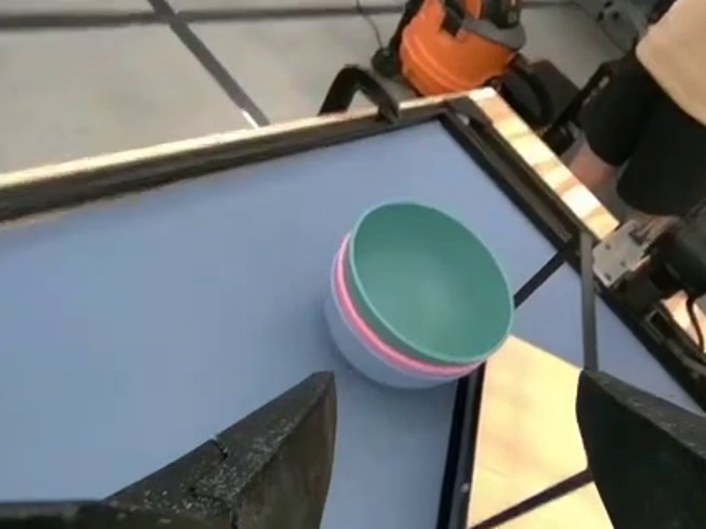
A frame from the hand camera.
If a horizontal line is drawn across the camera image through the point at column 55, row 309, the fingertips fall below it.
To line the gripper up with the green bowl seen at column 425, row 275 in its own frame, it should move 0.2 centimeters right and 8.5 centimeters down.
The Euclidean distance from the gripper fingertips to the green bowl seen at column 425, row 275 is 37.4 centimeters.
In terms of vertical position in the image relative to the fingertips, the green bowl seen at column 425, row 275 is further up.
